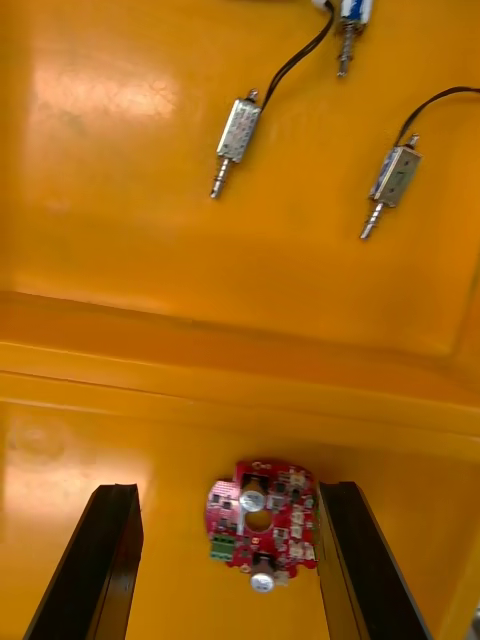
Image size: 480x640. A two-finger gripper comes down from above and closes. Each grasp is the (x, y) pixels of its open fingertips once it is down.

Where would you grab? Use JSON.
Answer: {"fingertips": [[354, 181], [409, 207]]}

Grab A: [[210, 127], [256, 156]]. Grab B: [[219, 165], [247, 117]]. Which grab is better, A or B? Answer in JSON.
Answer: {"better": "A", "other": "too_narrow"}

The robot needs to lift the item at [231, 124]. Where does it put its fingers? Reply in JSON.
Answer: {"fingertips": [[203, 129], [266, 158]]}

